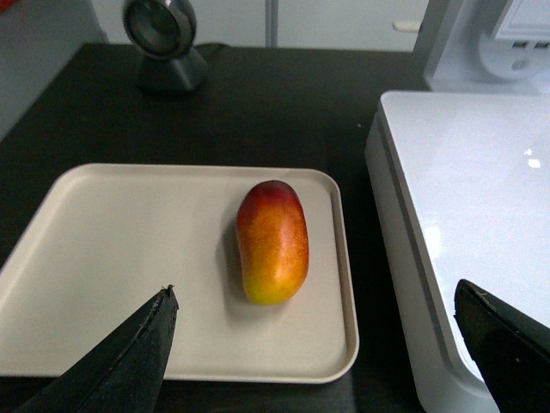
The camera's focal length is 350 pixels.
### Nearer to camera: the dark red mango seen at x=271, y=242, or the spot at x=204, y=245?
dark red mango seen at x=271, y=242

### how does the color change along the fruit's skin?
it fades from dark red to yellow

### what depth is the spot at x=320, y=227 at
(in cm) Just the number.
34.2

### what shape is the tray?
rectangular with rounded corners

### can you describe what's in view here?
a red and yellow mango sits on a beige tray on a dark table. to the right is a white device with a flat, shiny top, and a round dark gadget on a stand is at the back. two black gripper fingers poke in from the bottom corners.

